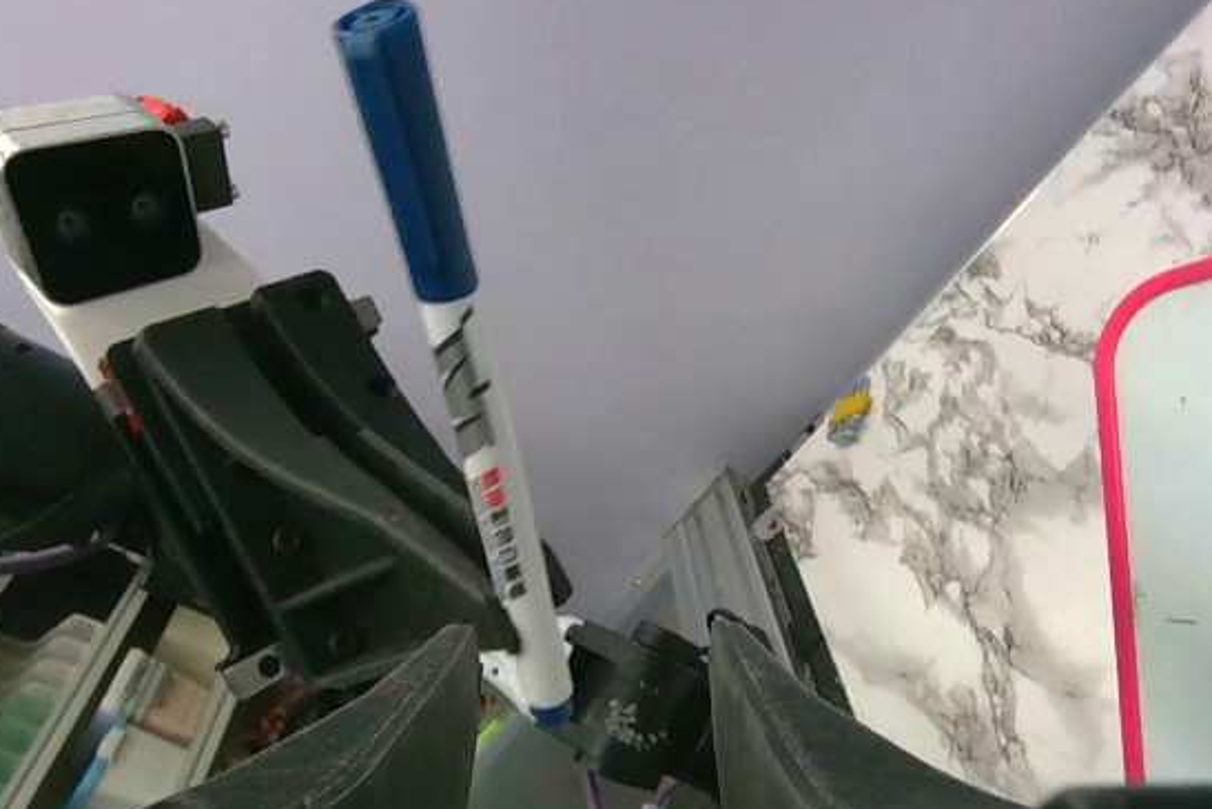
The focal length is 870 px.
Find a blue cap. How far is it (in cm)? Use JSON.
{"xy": [379, 34], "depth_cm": 11.4}
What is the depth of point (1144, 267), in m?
0.479
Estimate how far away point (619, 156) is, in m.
0.610
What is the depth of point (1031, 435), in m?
0.493
